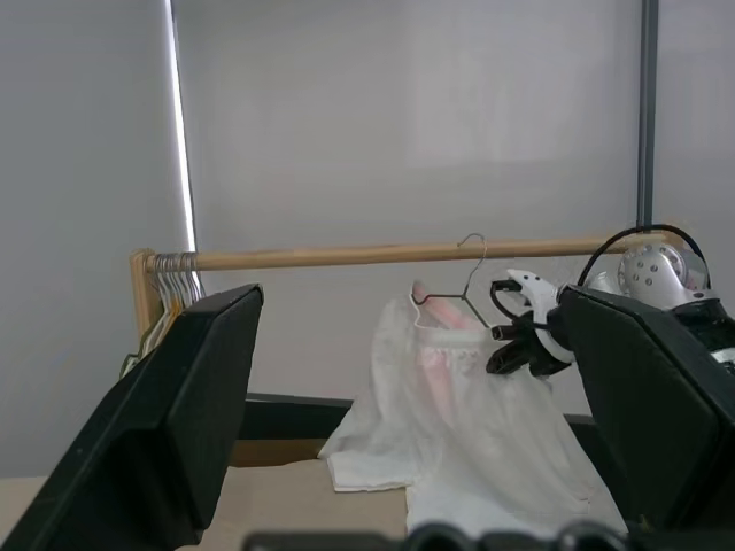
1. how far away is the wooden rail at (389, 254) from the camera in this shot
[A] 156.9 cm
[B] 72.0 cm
B
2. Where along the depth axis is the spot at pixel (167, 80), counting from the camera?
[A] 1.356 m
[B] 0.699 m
A
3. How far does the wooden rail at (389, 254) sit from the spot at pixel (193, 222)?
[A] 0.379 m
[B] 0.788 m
B
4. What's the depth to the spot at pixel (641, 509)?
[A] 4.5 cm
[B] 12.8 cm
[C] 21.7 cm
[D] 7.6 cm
D
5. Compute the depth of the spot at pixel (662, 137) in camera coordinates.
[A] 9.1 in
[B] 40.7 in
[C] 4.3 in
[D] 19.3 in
B
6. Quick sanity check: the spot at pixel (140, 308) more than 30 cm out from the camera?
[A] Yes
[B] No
A
